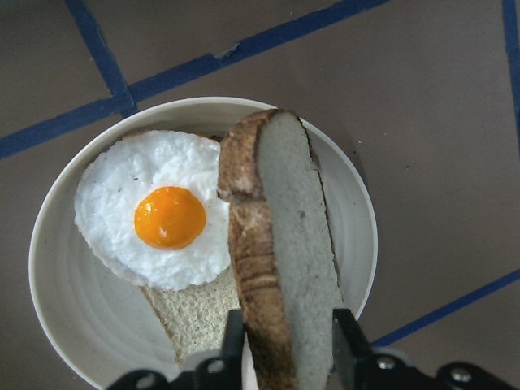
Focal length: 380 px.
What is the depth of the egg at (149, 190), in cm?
21.1
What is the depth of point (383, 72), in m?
0.233
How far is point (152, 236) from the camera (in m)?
0.195
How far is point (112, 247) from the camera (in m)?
0.200
